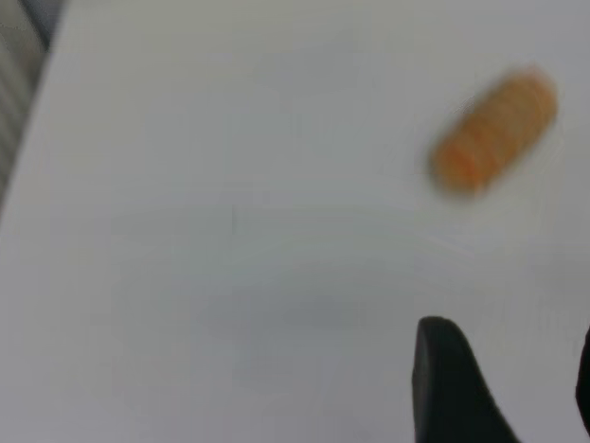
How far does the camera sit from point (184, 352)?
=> roughly 45.9 cm
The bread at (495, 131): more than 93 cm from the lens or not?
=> nope
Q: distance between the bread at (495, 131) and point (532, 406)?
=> roughly 22.9 cm
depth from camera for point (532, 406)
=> roughly 42.5 cm
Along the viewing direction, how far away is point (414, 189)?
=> roughly 52.8 cm
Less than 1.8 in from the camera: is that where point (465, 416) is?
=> nope
